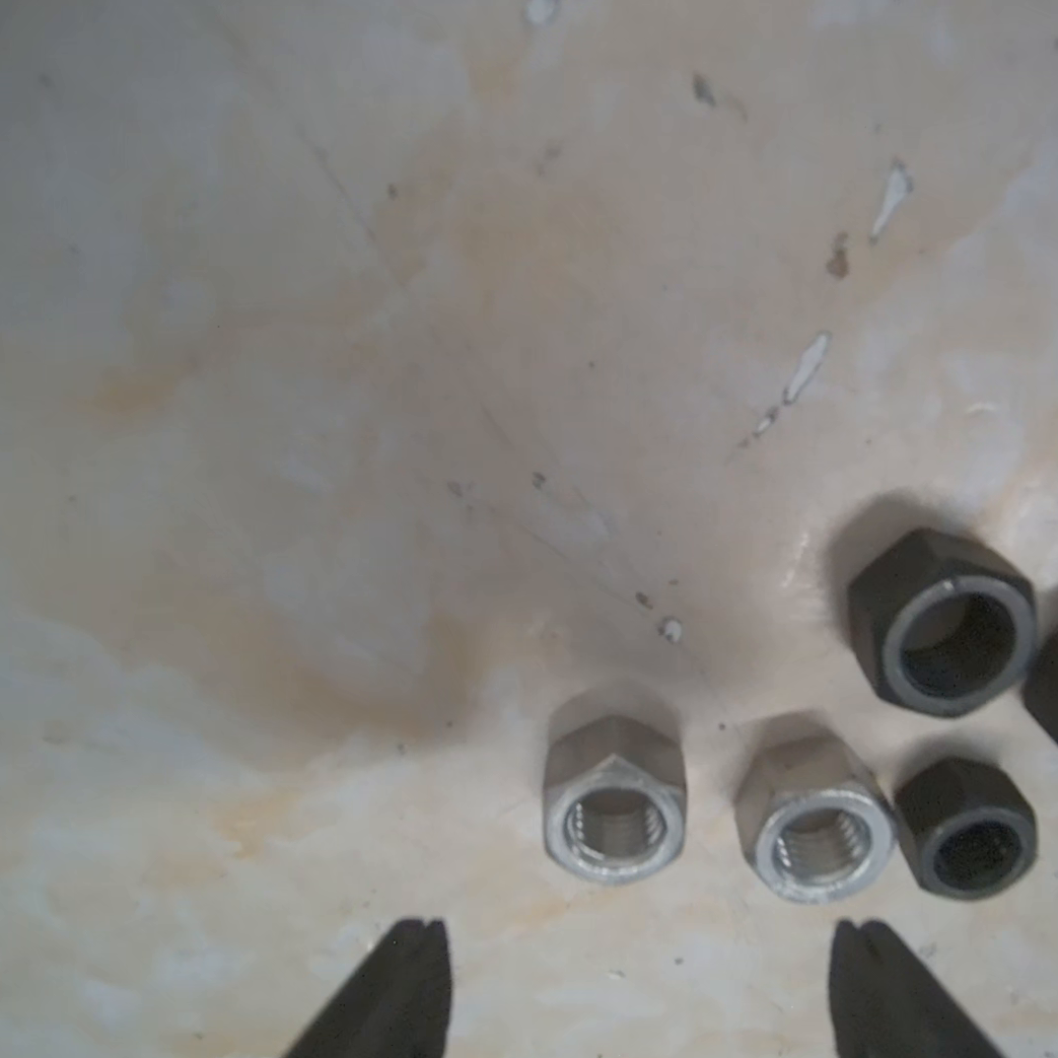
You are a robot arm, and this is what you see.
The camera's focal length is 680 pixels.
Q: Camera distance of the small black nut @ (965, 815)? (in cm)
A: 11.4cm.
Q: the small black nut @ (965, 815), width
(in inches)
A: 0.9in.
